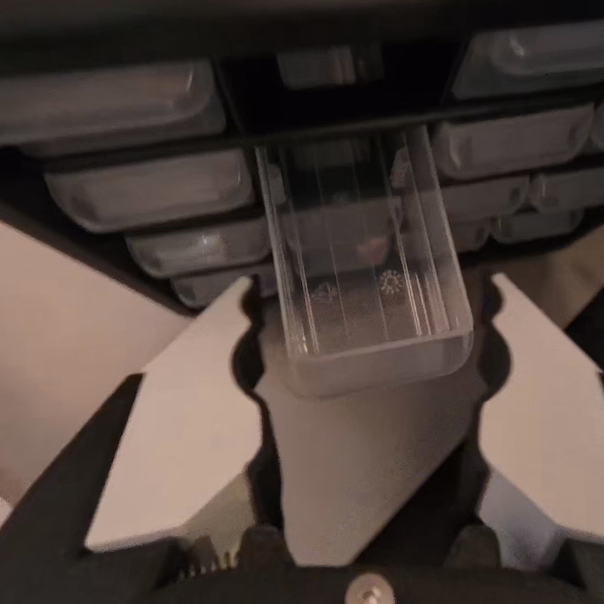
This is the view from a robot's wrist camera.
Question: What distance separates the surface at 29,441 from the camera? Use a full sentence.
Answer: The surface at 29,441 lies at roughly 271 mm from the camera.

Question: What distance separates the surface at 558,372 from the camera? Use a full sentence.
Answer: The surface at 558,372 lies at roughly 79 mm from the camera.

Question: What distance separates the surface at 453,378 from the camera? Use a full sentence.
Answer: The surface at 453,378 lies at roughly 257 mm from the camera.

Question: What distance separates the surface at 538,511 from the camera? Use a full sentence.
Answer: The surface at 538,511 lies at roughly 56 mm from the camera.

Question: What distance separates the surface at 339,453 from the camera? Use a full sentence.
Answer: The surface at 339,453 lies at roughly 253 mm from the camera.

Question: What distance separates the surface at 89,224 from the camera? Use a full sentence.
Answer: The surface at 89,224 lies at roughly 141 mm from the camera.

